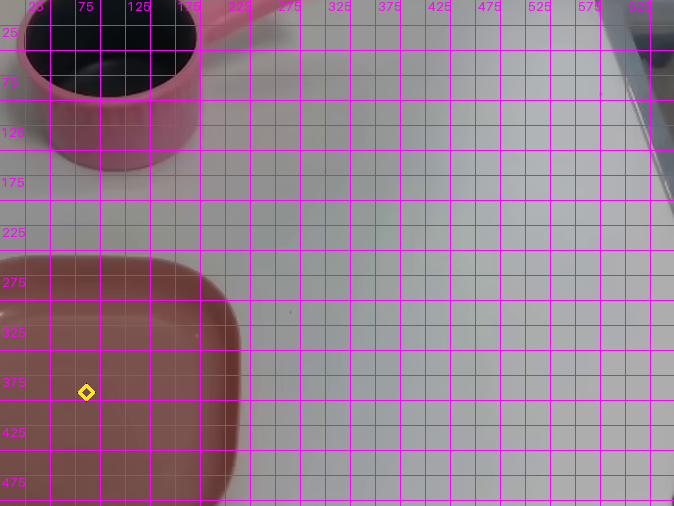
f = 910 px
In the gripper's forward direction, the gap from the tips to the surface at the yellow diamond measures 23.9 cm.
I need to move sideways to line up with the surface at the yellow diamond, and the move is 9.3 cm left.
